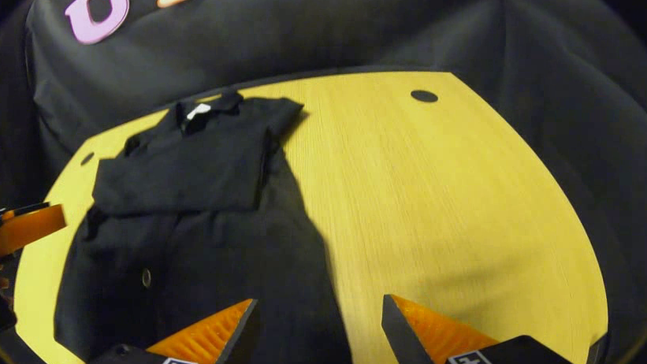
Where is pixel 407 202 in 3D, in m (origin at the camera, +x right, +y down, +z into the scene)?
(0.081, 0.021, 0.240)

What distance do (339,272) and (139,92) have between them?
2.673ft

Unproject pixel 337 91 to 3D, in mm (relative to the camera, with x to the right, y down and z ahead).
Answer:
(27, -186, 444)

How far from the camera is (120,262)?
0.20m

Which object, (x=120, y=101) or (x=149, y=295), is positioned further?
(x=120, y=101)

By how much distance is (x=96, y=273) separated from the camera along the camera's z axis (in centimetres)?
19.0

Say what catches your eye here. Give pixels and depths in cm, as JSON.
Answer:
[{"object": "table", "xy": [459, 208], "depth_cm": 22.8}]

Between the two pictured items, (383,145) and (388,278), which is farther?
(383,145)

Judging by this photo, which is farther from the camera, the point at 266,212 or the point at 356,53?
the point at 356,53

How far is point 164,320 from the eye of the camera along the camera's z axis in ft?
0.52

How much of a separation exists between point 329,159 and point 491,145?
0.721 ft

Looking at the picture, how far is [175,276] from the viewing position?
7.59 inches

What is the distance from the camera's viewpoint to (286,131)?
1.163 ft

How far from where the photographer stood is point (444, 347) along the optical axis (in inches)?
2.92

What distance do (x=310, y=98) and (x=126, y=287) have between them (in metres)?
0.42

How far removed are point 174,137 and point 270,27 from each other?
0.41 metres

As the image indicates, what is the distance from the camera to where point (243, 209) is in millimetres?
238

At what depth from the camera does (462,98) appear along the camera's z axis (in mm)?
400
